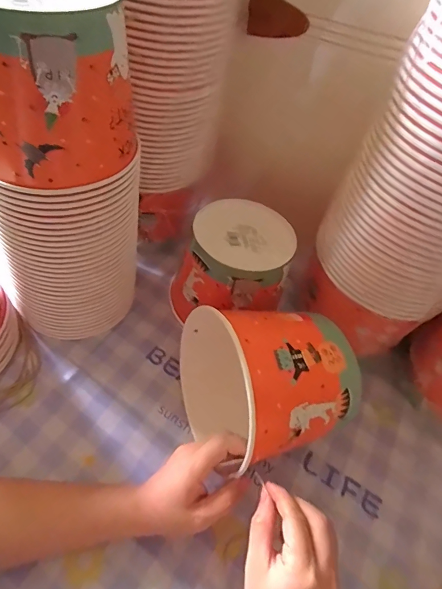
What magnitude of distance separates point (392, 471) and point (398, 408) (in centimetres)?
7.9

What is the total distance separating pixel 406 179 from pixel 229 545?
379 mm

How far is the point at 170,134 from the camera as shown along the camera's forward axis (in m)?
0.453

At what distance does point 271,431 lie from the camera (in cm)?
35.9

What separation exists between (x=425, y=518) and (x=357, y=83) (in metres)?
0.571

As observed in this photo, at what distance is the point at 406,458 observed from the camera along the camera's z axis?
1.637 feet

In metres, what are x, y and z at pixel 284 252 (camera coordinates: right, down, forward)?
(0.075, -0.053, 0.480)

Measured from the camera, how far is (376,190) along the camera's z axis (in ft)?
1.197

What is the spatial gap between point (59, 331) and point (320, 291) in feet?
1.097

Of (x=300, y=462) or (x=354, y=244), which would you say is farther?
(x=300, y=462)

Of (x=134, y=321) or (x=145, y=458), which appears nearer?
(x=145, y=458)

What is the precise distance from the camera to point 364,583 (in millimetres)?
418

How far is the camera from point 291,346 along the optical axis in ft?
1.251

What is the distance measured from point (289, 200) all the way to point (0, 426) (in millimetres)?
579

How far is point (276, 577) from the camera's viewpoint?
1.011 ft

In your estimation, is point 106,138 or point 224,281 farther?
point 224,281

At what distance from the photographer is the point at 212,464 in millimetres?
358

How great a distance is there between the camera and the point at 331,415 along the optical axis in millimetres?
398

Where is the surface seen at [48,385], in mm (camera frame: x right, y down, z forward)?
(-206, 107, 457)

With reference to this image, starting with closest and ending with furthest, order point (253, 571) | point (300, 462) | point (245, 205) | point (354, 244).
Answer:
point (253, 571)
point (354, 244)
point (300, 462)
point (245, 205)

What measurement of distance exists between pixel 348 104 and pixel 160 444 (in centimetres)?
56.5

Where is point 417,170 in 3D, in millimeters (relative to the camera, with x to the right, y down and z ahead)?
(160, -103, 331)

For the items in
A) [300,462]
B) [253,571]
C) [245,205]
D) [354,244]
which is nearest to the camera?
[253,571]
